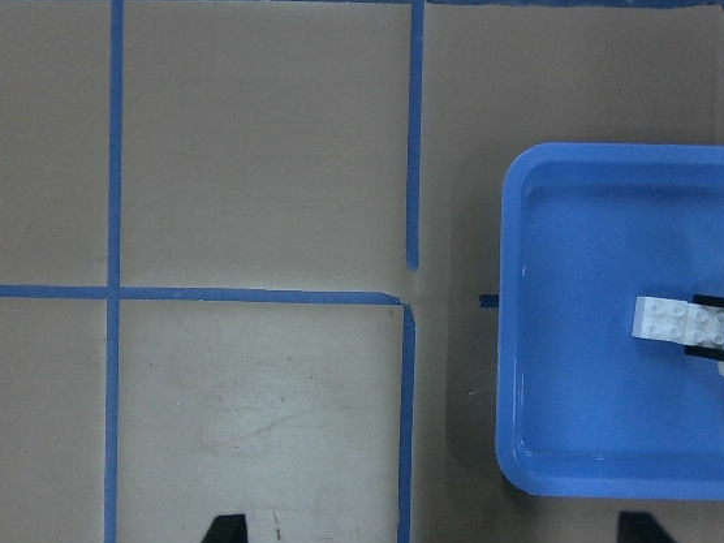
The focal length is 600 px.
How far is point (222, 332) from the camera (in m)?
0.49
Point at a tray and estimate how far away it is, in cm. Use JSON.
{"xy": [515, 378], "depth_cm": 45.4}
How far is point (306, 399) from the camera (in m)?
0.49
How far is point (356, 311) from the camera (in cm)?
48.8
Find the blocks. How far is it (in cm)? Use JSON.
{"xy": [681, 322], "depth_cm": 46.0}
